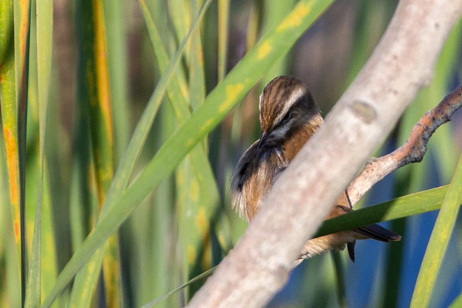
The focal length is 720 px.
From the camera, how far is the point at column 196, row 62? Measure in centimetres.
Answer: 24 centimetres
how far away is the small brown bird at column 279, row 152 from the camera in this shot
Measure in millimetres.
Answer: 293 millimetres
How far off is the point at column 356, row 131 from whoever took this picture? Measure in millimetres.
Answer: 168 millimetres
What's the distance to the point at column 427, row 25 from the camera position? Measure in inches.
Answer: 7 inches
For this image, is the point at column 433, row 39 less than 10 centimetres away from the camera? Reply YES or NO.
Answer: NO
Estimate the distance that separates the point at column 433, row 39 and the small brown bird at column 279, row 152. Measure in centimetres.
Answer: 13 centimetres
